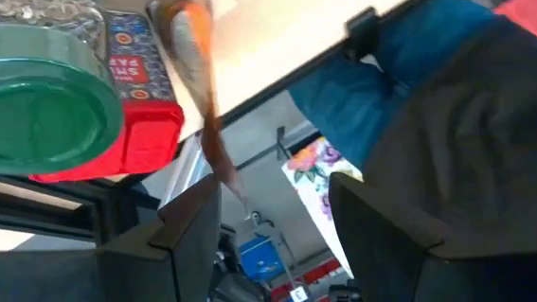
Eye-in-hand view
> The round green lid sideways from the fingers: how far? Answer in centimeters. No need to be exact.
7 cm left
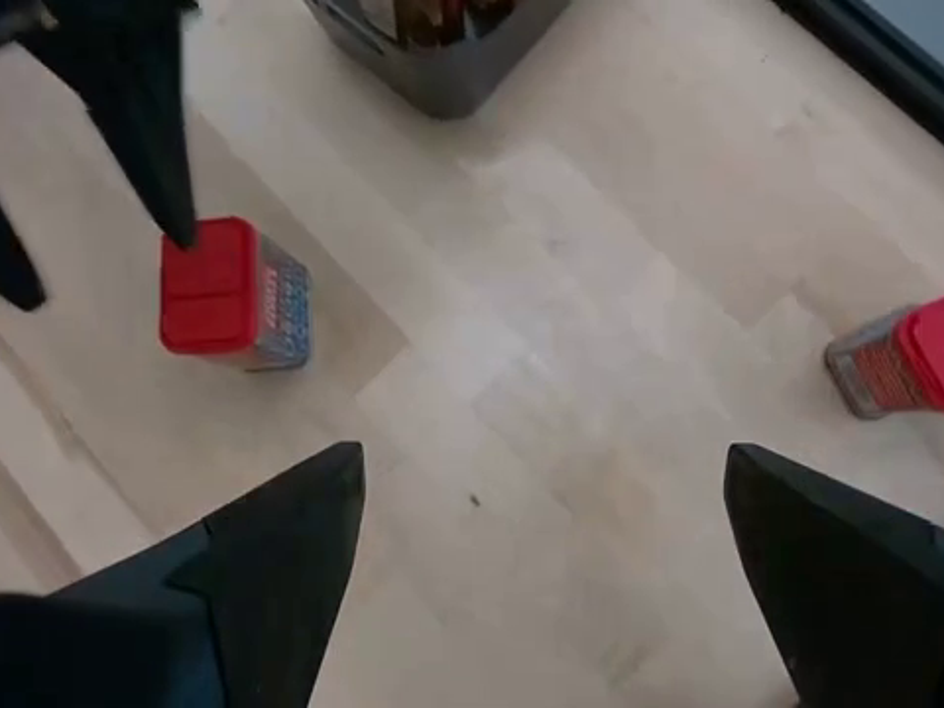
> The dark bin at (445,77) sideways from the fingers: how far? Answer in centimeters. No need to be exact.
3 cm left
